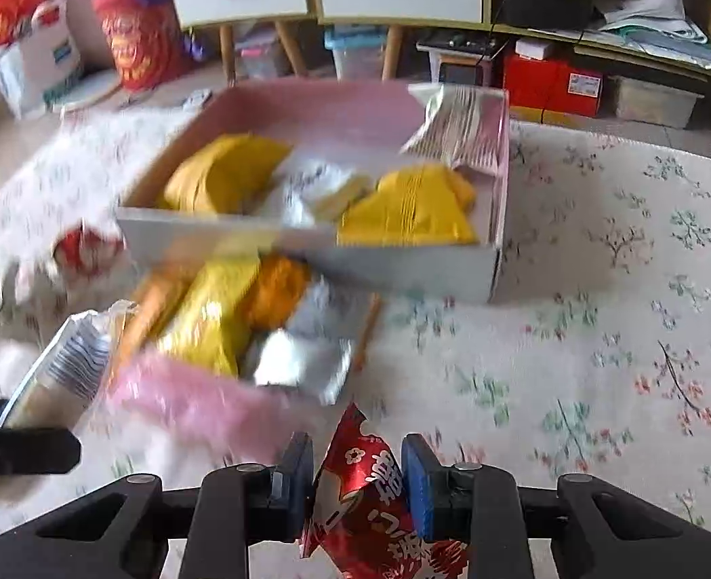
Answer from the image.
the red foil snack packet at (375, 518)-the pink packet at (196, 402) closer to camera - the red foil snack packet
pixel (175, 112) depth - 512 mm
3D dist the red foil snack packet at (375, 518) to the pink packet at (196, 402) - 140 mm
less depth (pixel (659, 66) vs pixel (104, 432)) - pixel (104, 432)
